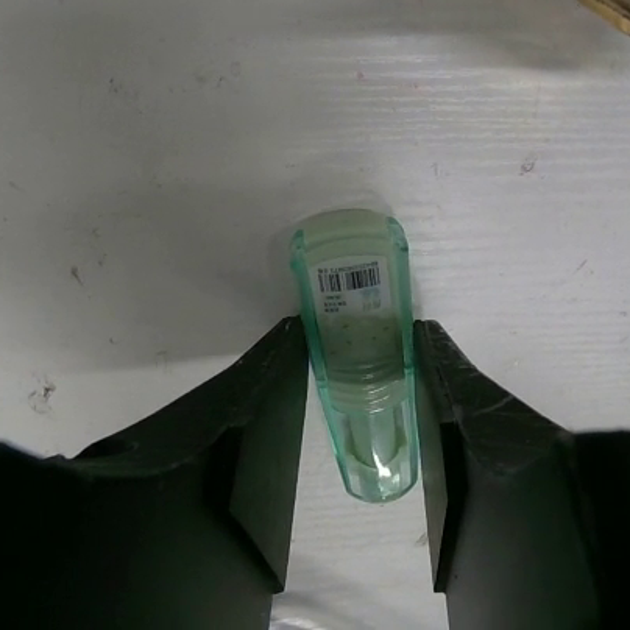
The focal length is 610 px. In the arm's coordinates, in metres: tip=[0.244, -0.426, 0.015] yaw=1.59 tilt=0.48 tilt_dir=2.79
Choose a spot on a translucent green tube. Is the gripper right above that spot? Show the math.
Translucent green tube: at (351, 251)
Spot straight below the gripper: (357, 330)
Error right in the image ≈ -0.002 m
Error up in the image ≈ 0.025 m
Image right, in the arm's axes = (cos(yaw), sin(yaw)) = (cos(1.59), sin(1.59)) = (-0.019, 1.000)
Image up, in the arm's axes = (-sin(yaw), cos(yaw)) = (-1.000, -0.019)
Move = error right × image right + error up × image up = -0.002 × (-0.019, 1.000) + 0.025 × (-1.000, -0.019) = (-0.025, -0.002) m
New position = tip + move = (0.244, -0.426) + (-0.025, -0.002) = (0.219, -0.428) m
Length of the move = √((-0.025)² + (-0.002)²) = 0.025 m
Lined up (within 0.02 m)? 0.025 ≥ 0.02, so no
